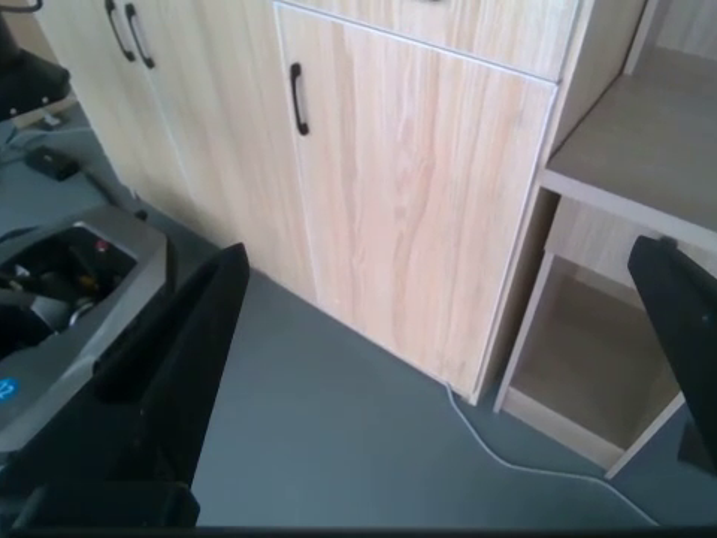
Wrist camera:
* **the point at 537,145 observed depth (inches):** 24.0
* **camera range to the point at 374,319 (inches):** 43.5
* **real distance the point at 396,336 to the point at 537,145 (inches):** 23.3
